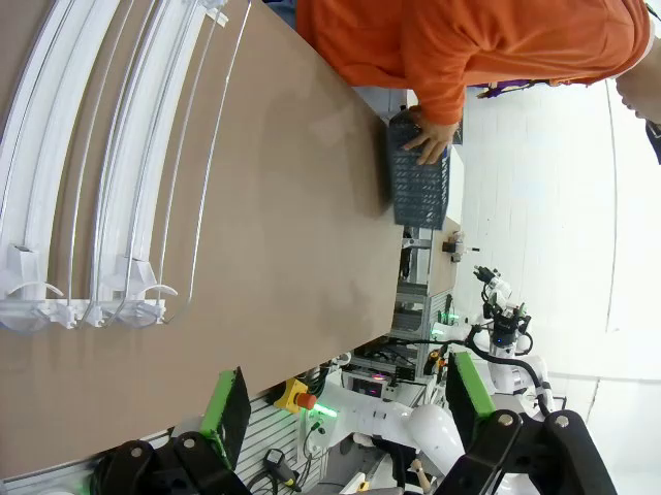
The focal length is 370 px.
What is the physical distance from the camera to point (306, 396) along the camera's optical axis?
842mm

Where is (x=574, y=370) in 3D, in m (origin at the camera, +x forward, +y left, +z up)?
(3.760, -2.853, -1.261)

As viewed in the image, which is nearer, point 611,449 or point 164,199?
point 164,199

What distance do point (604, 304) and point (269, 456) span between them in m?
4.361

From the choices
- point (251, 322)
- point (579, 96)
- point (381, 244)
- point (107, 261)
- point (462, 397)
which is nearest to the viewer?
point (462, 397)

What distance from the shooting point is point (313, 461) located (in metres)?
1.063

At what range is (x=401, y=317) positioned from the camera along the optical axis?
2.933 metres

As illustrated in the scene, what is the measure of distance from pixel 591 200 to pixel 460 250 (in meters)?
2.133

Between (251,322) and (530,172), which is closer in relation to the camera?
(251,322)

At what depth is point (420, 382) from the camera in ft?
8.938

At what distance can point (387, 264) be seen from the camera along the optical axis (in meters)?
1.076

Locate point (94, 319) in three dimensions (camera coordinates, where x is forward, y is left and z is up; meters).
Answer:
(0.296, 0.228, -0.049)

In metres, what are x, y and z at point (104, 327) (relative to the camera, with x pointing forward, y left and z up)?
(0.321, 0.233, -0.061)

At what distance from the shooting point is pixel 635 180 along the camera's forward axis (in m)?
3.474

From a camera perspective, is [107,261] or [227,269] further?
[227,269]

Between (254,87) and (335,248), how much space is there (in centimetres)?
37.6

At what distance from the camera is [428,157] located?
0.803 metres

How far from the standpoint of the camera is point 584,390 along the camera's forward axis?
12.063ft

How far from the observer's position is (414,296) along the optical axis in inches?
112.96

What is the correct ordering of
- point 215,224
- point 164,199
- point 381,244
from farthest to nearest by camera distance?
point 381,244 → point 215,224 → point 164,199

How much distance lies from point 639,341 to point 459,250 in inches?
107.32

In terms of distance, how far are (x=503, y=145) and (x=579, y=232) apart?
145.7cm

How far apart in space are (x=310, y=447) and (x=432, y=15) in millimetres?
1090
